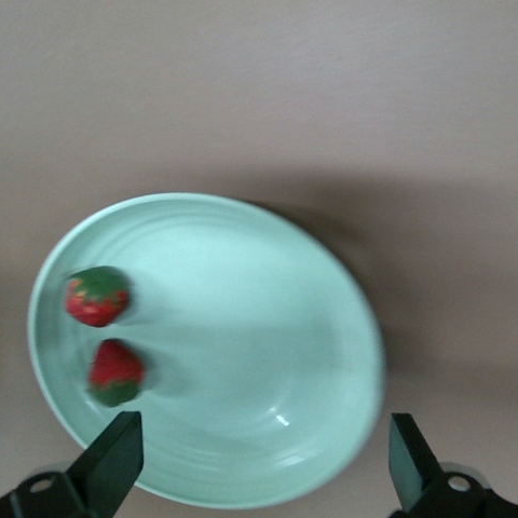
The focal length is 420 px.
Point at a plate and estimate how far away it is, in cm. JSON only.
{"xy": [269, 356], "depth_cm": 25.2}
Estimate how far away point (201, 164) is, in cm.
22.3
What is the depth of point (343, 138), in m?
0.210
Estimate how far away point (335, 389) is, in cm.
24.3
